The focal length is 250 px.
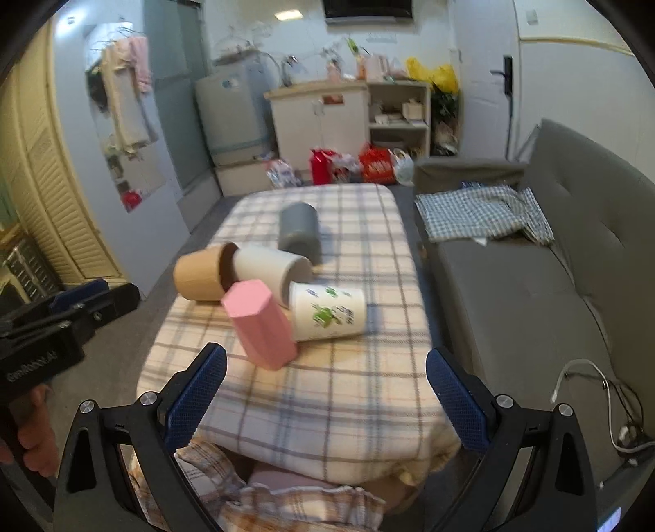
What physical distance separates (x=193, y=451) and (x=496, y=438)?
27.5cm

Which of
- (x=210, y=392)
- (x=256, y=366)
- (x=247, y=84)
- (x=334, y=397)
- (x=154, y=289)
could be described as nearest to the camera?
(x=210, y=392)

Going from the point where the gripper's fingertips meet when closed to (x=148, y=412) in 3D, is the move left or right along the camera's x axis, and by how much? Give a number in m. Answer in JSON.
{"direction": "left", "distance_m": 0.057}

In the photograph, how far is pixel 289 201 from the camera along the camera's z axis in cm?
58.8

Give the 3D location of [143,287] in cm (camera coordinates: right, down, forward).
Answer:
(-101.9, 7.2, 112.7)

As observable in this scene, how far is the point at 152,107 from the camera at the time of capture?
1001 millimetres

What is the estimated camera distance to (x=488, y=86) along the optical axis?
1013mm

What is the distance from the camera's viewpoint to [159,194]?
121.8 cm

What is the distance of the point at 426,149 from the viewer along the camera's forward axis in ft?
5.721

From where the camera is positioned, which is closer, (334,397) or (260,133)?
(334,397)

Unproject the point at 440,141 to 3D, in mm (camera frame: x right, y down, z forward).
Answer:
(961, -1139, 1794)

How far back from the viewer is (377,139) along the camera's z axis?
1780 mm

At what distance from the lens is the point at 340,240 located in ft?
1.465

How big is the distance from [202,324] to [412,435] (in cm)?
30.9

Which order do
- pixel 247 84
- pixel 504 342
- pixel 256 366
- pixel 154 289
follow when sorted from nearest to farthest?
pixel 256 366
pixel 504 342
pixel 154 289
pixel 247 84

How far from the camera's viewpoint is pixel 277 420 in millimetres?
228

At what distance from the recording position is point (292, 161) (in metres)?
1.851

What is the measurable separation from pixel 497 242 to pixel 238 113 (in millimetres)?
1799

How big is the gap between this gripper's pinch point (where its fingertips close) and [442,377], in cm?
6.0

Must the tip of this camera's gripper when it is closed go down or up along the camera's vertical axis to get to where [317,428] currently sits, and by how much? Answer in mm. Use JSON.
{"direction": "down", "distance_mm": 117}

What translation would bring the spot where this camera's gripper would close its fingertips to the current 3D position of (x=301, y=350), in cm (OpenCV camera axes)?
(-3.3, 5.4, 16.4)

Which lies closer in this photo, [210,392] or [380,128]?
[210,392]

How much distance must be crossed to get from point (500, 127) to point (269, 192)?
140.4 centimetres

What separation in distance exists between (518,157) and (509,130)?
0.147m

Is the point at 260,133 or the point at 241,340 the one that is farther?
the point at 260,133

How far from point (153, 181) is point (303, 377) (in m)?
1.494

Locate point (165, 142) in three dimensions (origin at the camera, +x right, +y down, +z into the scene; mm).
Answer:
(-1051, -859, 1221)
